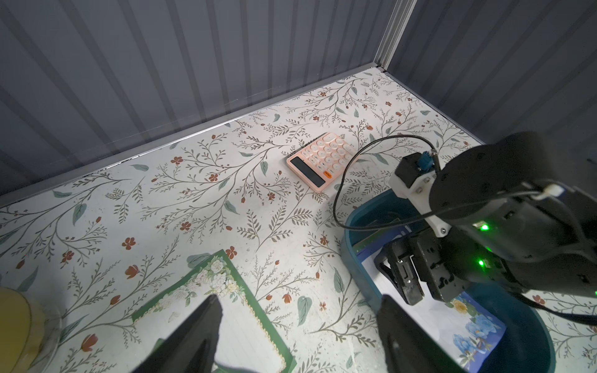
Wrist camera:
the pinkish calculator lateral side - right
